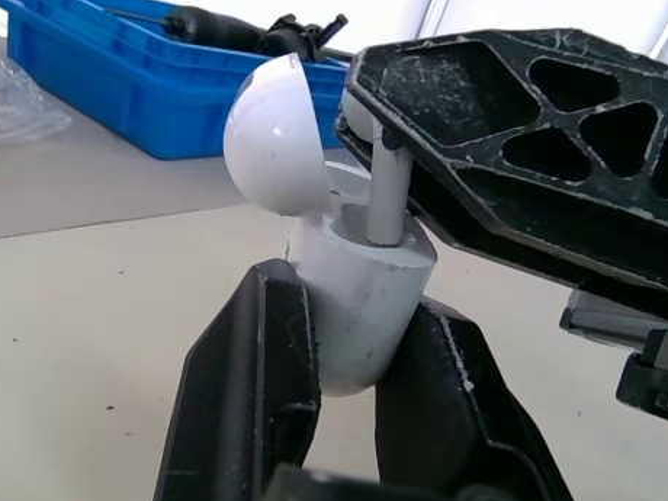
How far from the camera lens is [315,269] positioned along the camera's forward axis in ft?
0.25

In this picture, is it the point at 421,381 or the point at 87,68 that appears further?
the point at 87,68

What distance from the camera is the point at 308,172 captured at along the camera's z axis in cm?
7.2

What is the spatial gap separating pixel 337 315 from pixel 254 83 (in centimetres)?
3.2

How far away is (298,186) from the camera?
2.88 inches

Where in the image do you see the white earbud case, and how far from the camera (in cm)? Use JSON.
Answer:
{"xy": [359, 292], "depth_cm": 7.5}

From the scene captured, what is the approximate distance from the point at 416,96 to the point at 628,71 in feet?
0.08

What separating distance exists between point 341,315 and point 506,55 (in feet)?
0.12

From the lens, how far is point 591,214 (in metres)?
0.06

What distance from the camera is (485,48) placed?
0.07 metres

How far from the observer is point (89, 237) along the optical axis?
29.1cm

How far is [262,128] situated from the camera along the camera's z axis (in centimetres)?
6.8

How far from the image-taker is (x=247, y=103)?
72mm

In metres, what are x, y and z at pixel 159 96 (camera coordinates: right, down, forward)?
(-0.120, -0.105, 0.387)

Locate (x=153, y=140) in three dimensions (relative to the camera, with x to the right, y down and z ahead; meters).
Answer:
(-0.129, -0.078, 0.401)

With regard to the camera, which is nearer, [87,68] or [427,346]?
[427,346]

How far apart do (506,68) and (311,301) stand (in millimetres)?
37
